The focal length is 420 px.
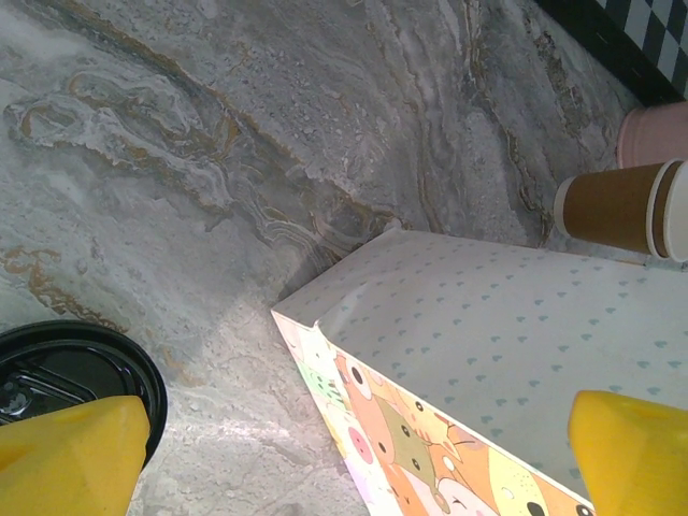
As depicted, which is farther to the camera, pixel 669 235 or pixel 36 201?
pixel 669 235

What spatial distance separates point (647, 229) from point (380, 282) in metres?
0.259

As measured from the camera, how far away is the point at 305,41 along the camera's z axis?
0.252 metres

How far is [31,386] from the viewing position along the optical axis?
0.605ft

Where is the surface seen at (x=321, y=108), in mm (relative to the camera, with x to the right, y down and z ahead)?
(-17, -94, 264)

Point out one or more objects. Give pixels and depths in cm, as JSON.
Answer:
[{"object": "bag", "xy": [484, 343], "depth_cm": 16.1}]

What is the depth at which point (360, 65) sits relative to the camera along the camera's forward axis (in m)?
0.276

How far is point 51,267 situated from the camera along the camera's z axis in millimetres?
195

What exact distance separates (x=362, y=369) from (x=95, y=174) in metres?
0.156

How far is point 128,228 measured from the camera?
0.694 ft

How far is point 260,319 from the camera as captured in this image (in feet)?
0.852

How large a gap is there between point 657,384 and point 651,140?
0.442 m

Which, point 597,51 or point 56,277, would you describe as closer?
point 56,277

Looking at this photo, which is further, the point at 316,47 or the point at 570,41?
the point at 570,41

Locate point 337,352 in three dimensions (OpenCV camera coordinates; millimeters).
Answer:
(-6, 44, 198)

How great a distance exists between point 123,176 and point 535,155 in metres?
0.349

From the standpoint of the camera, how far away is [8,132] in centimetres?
18.0

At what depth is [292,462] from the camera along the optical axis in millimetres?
288
